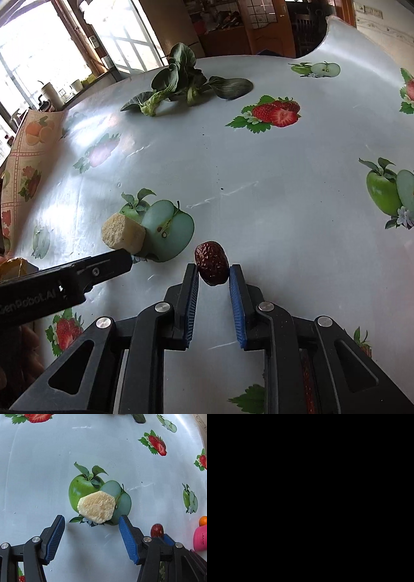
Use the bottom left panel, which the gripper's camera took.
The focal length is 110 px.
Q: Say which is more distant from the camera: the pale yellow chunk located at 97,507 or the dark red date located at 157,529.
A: dark red date
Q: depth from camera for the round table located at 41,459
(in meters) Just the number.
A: 0.120
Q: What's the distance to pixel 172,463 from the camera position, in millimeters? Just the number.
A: 232
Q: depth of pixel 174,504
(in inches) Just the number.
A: 8.1
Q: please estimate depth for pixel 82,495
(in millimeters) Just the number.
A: 137
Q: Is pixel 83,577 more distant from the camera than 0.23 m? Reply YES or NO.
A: NO.
